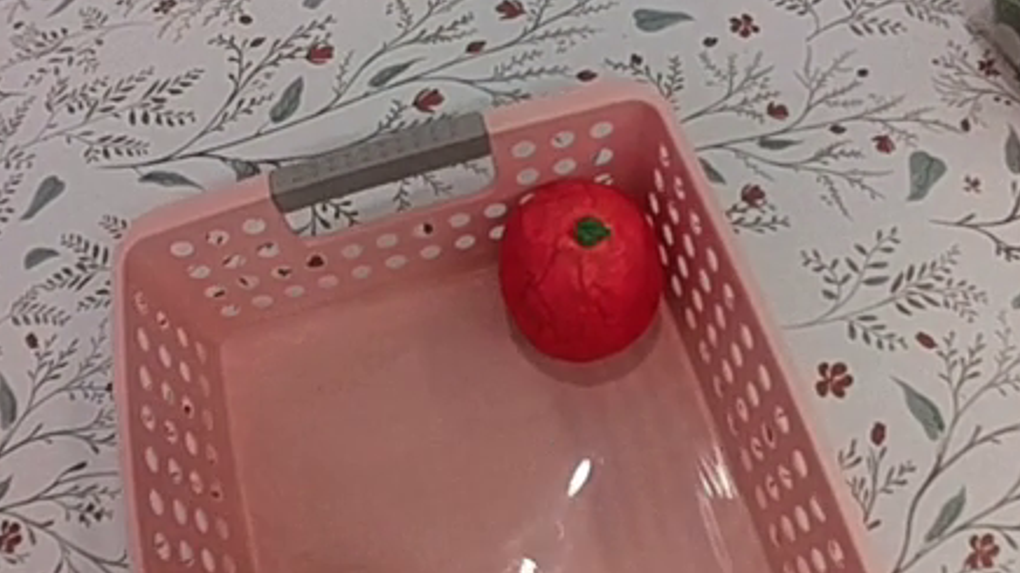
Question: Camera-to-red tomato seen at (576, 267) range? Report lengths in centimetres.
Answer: 26.9 centimeters.

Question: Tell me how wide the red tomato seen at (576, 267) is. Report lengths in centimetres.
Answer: 5.7 centimeters.

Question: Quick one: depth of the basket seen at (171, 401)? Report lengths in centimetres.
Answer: 25.9 centimeters.

